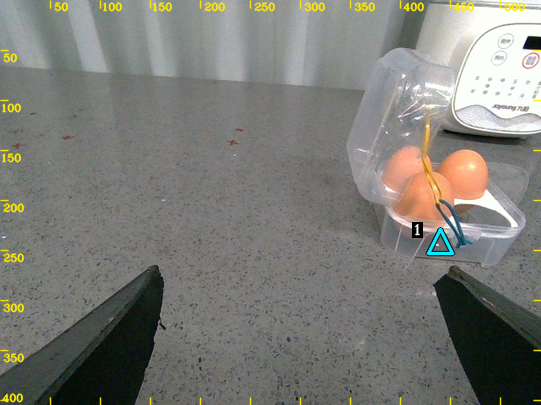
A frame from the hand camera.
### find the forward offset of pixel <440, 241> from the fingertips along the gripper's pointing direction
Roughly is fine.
0.13m

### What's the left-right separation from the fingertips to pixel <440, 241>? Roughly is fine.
Right: 0.12m

